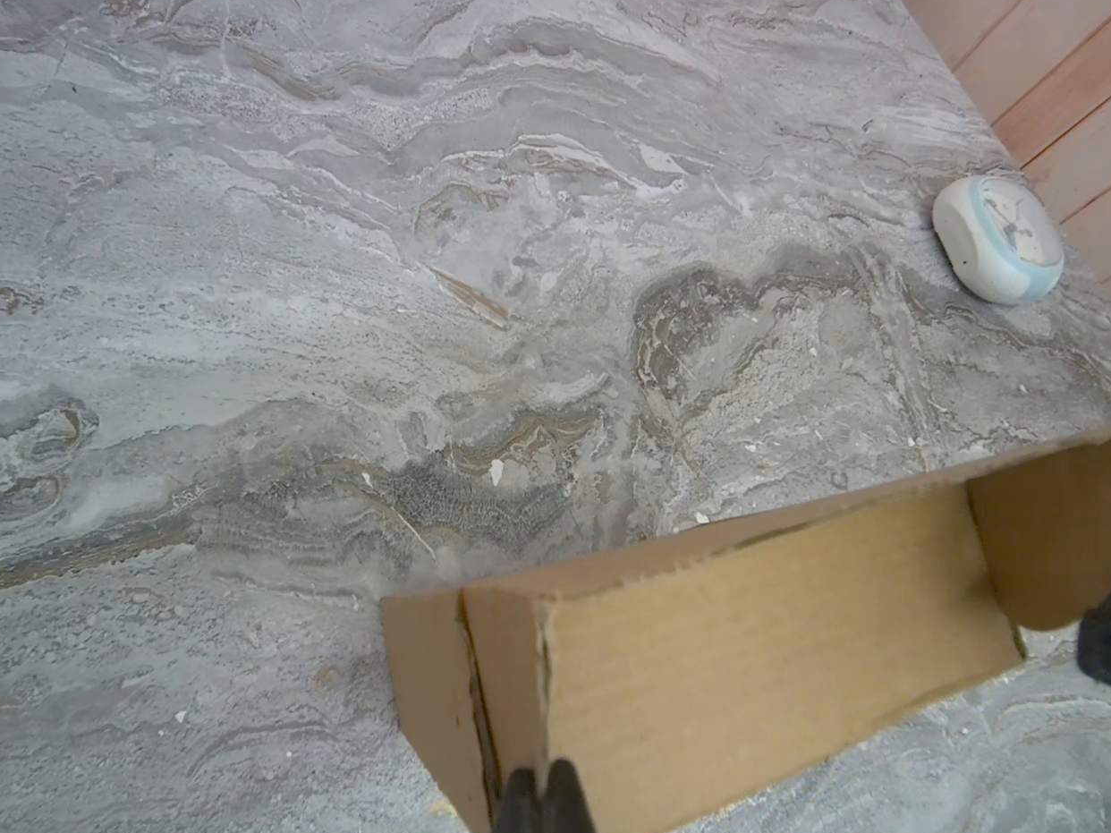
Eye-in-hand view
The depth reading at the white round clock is 0.463 meters.
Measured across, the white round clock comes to 0.089 meters.
